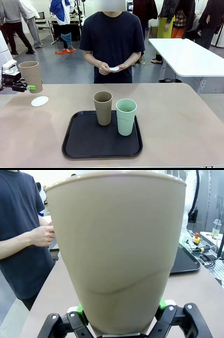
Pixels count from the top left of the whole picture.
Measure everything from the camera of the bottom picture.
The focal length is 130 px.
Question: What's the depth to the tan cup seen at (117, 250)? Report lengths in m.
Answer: About 0.052 m.

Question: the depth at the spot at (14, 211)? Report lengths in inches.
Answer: Roughly 15.2 in.

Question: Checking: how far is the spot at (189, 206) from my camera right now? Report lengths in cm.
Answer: About 73.3 cm from the camera.

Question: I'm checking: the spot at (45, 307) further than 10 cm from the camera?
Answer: yep

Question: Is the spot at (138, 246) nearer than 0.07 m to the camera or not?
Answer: yep

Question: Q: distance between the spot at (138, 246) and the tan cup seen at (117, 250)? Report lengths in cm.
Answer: Around 0.9 cm.

